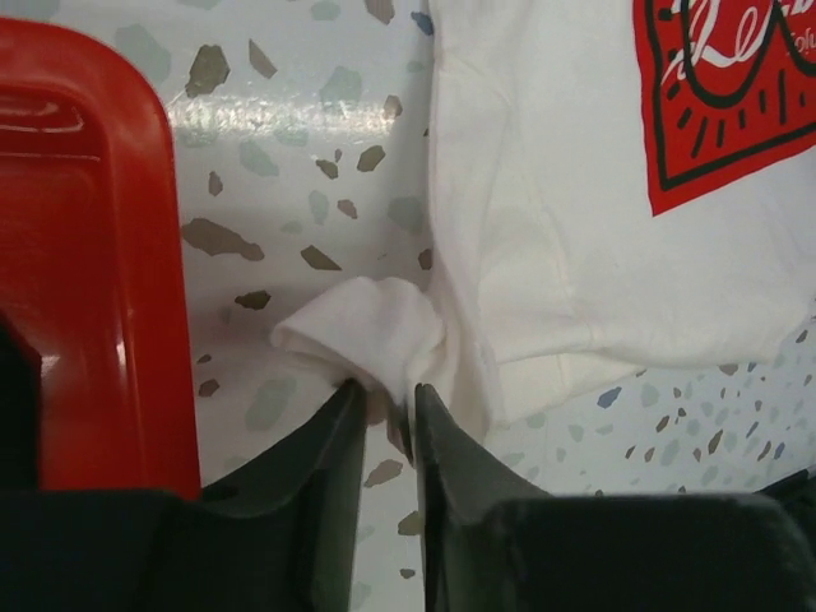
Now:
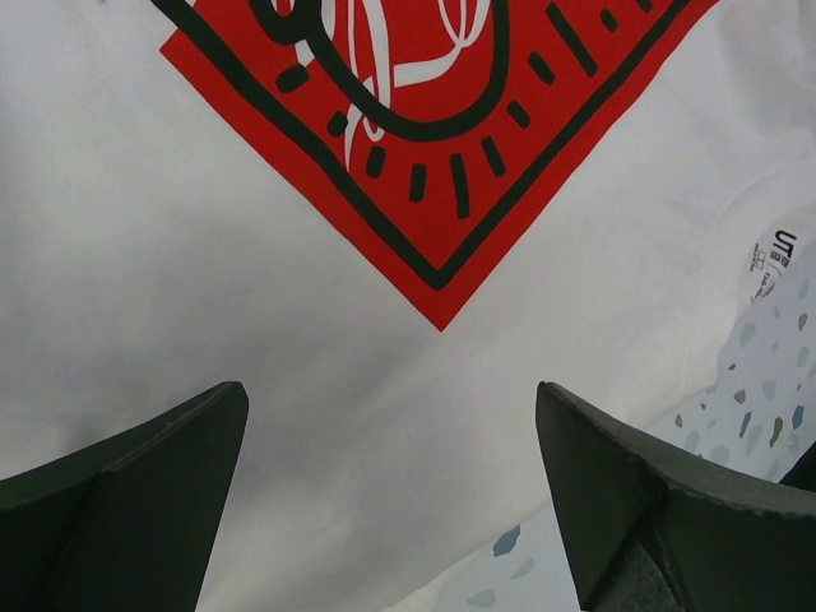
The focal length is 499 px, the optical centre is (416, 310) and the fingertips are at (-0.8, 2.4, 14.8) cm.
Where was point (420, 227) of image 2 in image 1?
[673, 146]
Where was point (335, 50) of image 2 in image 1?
[688, 15]
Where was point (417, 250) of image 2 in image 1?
[665, 158]
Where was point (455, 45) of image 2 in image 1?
[735, 56]
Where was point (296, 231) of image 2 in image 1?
[628, 103]
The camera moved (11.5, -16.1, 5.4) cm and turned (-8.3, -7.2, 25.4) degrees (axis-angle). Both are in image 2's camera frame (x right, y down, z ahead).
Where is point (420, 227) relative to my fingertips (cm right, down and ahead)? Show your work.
In image 1: (673, 146)
Lens distortion: small
Without the rotation = (673, 146) rotated by (8.3, 7.2, -25.4) degrees = (651, -79)
Parallax in y = -79 − 227 = -306 px
Pixels from centre = -79 − 310 = -389 px
Depth = (focal length × move down − pixels from centre × move ahead) / parallax = (499 × (-16.1) − (-389) × 5.4) / (-306) = (-8033.9 − (-2100.6)) / (-306) = -5933.3 / (-306) = 19.4 cm
Right of the camera = (x − centre x) × depth / focal length = (420 − 416) × 19.4 / 499 = 0.2 cm
Down from the camera = (y − centre y) × depth / focal length = (227 − 310) × 19.4 / 499 = -3.2 cm
Offset = (right, down, depth) − fingertips = (0.2, -3.2, 19.4) − (-0.8, 2.4, 14.8) = (1.0, -5.6, 4.6) cm
Would closing now pinch that exact spot? no
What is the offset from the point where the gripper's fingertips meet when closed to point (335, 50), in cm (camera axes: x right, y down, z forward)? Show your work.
In image 1: (688, 15)
Lens distortion: small
Without the rotation = (688, 15) rotated by (8.3, 7.2, -25.4) degrees = (608, -243)
Parallax in y = -243 − 50 = -293 px
Pixels from centre = -243 − 310 = -553 px
Depth = (focal length × move down − pixels from centre × move ahead) / parallax = (499 × (-16.1) − (-553) × 5.4) / (-293) = (-8033.9 − (-2986.2)) / (-293) = -5047.7 / (-293) = 17.2 cm
Right of the camera = (x − centre x) × depth / focal length = (335 − 416) × 17.2 / 499 = -2.8 cm
Down from the camera = (y − centre y) × depth / focal length = (50 − 310) × 17.2 / 499 = -9.0 cm
Offset = (right, down, depth) − fingertips = (-2.8, -9.0, 17.2) − (-0.8, 2.4, 14.8) = (-2.0, -11.4, 2.4) cm
Would closing now pinch that exact spot? no
